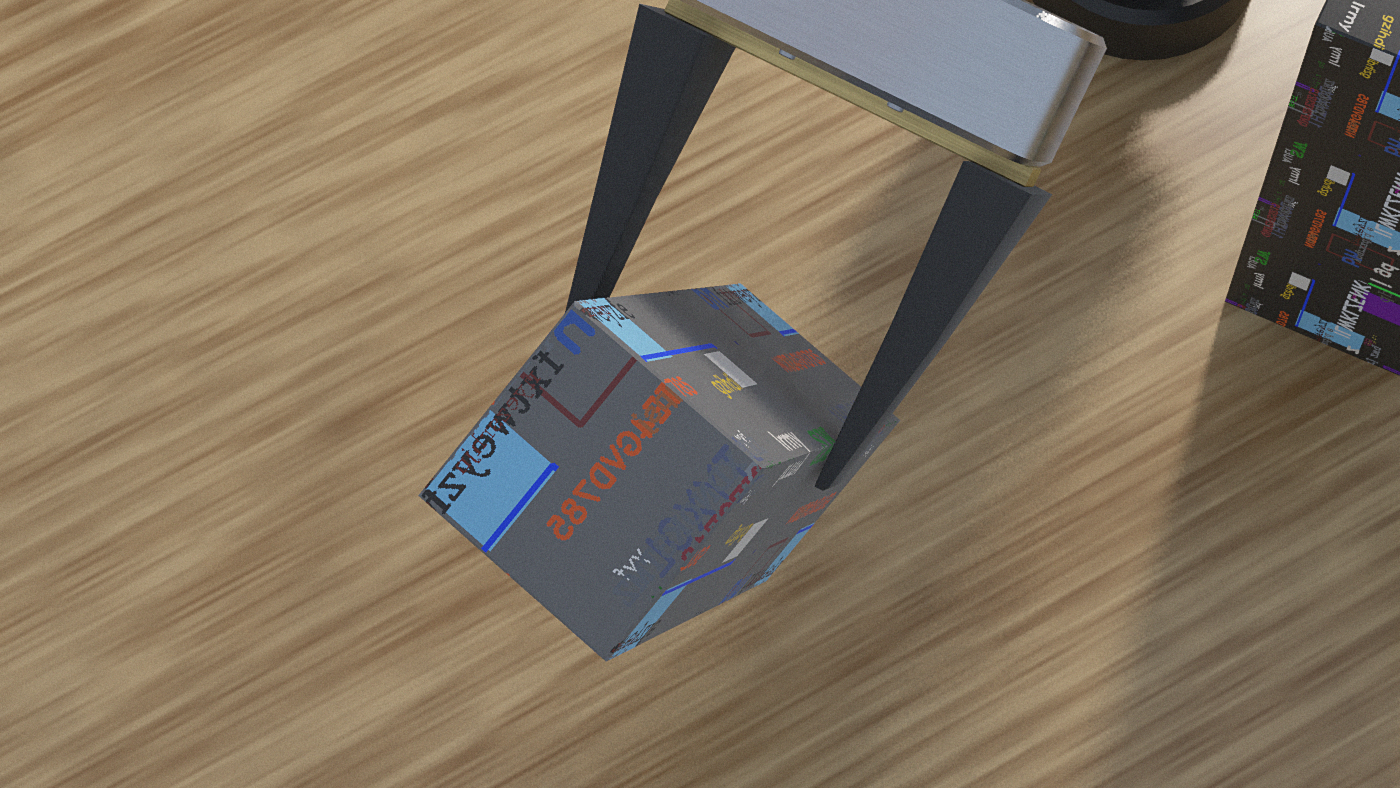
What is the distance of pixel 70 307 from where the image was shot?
1.29 m

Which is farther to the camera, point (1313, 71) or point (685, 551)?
point (1313, 71)

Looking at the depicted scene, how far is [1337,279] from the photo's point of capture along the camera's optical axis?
1234 millimetres

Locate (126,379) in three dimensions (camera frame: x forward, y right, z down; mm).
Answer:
(1278, -207, -5)

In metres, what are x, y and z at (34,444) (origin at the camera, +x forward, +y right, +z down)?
(1.268, -0.239, 0.018)

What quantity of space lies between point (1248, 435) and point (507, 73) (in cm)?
30.7

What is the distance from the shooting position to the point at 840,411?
3.448 ft

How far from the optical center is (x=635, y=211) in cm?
101.3

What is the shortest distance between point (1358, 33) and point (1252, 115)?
0.22 metres

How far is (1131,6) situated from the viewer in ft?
4.25

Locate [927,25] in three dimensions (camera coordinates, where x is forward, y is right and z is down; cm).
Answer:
(96.9, 6.2, -10.1)

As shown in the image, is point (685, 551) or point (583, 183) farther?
point (583, 183)

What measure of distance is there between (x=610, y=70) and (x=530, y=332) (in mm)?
111

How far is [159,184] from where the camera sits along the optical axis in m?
1.31

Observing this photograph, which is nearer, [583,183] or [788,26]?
[788,26]

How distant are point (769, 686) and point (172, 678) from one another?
20.8 cm

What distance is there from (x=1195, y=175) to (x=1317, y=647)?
187mm

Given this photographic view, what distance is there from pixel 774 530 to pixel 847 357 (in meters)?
0.25

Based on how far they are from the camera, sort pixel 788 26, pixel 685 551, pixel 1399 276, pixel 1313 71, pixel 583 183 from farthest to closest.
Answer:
pixel 583 183, pixel 1399 276, pixel 1313 71, pixel 788 26, pixel 685 551

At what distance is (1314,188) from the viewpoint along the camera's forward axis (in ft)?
3.89

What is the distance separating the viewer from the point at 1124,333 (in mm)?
1284

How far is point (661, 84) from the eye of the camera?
1.00 m

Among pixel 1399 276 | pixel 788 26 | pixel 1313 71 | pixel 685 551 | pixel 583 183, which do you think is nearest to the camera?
pixel 685 551
